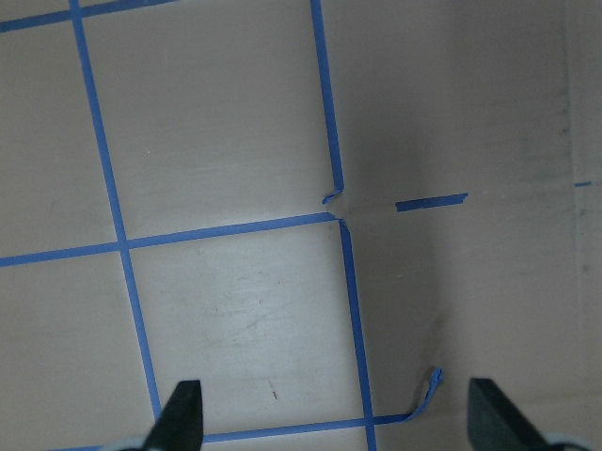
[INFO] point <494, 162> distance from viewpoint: 45.1 centimeters
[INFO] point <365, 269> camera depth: 47.5 centimeters
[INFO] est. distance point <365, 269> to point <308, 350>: 11.4 centimeters
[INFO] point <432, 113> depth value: 44.6 centimeters
